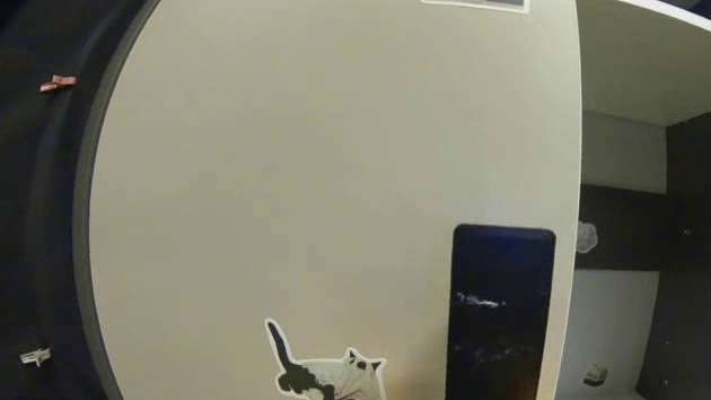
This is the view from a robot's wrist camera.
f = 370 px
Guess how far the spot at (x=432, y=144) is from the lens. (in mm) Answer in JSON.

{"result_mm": 131}

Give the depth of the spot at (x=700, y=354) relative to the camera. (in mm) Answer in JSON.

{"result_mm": 216}

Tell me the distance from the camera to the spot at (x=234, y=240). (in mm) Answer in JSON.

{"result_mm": 148}

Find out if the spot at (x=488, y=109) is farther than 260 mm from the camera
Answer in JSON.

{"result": false}

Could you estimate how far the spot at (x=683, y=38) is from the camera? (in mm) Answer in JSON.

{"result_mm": 158}

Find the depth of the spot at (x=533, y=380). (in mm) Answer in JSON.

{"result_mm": 98}

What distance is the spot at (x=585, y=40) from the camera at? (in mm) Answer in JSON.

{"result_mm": 219}

